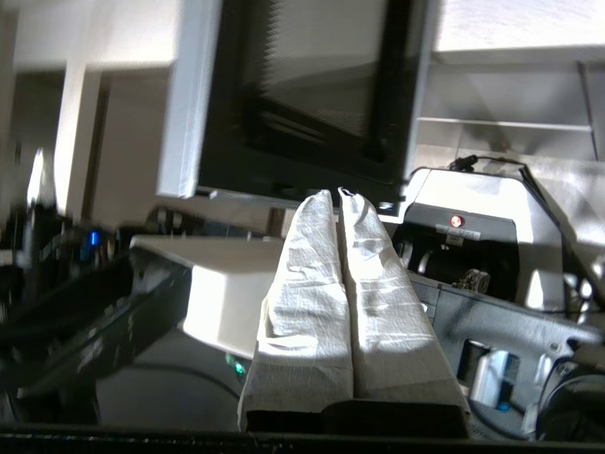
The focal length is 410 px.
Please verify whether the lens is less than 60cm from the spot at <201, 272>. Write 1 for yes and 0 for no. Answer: 1
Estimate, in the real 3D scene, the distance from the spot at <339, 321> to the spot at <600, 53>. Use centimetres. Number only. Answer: 40.2
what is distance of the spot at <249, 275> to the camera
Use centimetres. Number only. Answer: 33.7
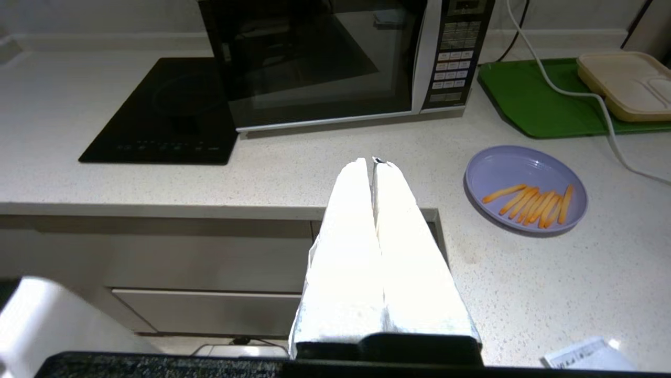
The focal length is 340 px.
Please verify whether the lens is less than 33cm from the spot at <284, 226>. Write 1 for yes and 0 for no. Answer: 0
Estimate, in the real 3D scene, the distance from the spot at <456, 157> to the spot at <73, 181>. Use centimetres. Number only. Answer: 74.5
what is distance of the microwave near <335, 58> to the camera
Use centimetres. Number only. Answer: 59.9
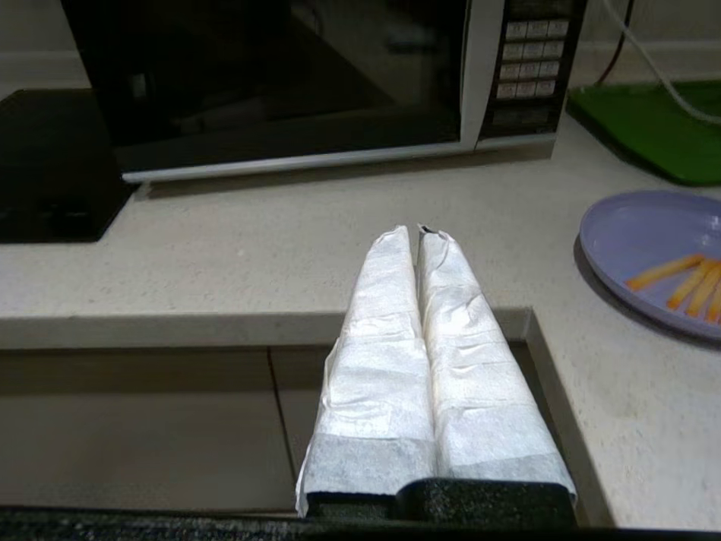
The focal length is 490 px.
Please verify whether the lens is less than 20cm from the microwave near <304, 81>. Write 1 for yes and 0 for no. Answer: 0
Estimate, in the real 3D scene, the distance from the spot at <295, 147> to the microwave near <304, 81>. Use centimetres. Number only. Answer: 6.9
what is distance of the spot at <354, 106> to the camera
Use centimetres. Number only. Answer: 50.2
